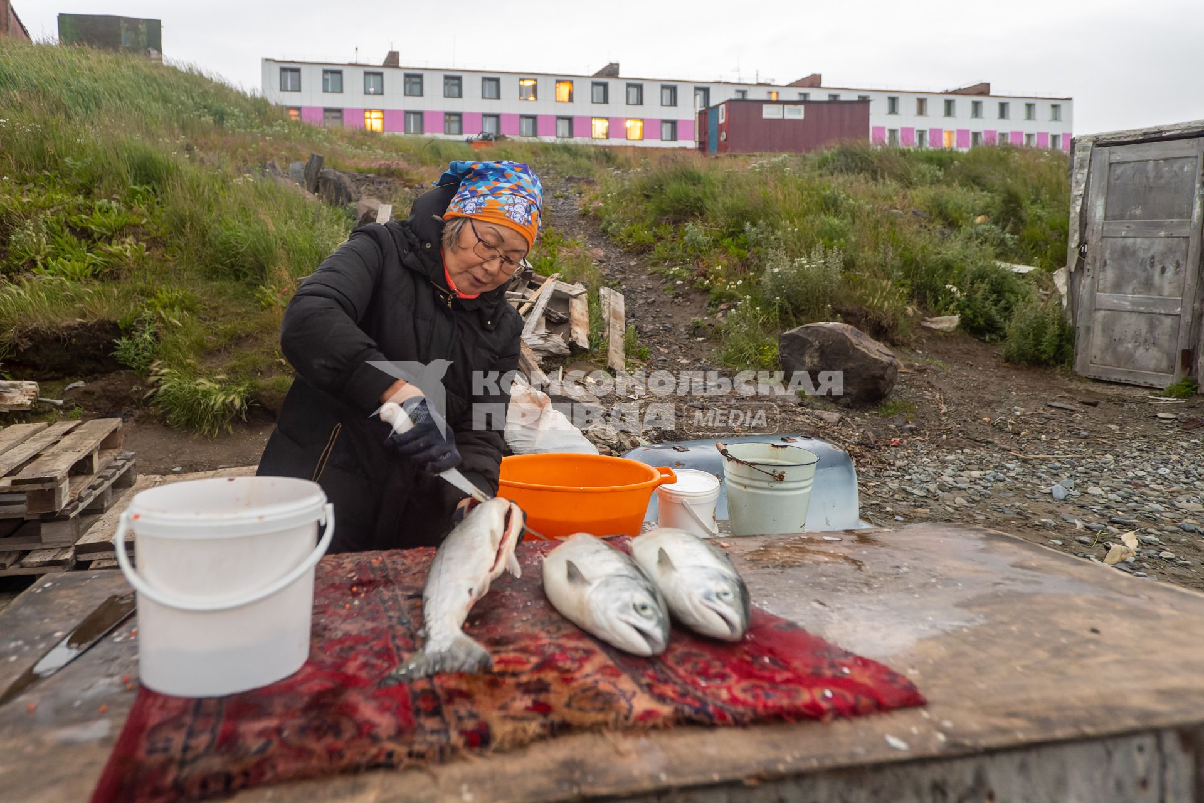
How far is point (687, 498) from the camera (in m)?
3.209
